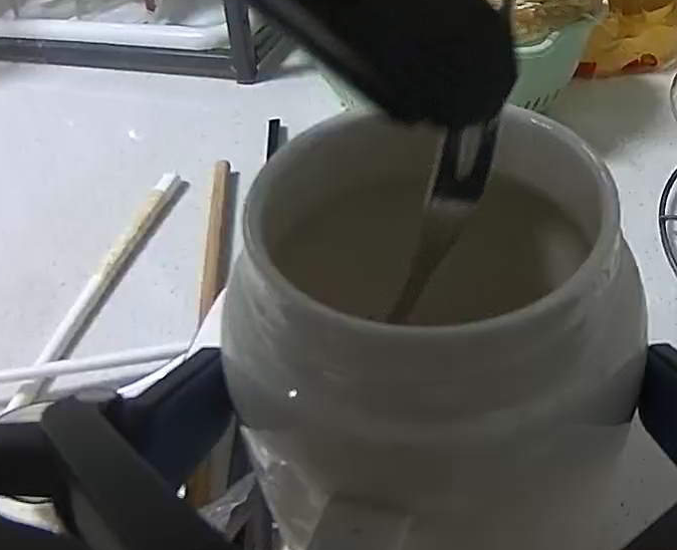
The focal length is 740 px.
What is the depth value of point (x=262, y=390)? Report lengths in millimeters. 109 millimetres.
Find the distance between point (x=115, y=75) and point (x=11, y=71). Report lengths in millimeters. 91 millimetres.
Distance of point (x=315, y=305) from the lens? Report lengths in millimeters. 97 millimetres.
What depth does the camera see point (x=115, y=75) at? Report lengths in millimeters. 446 millimetres.
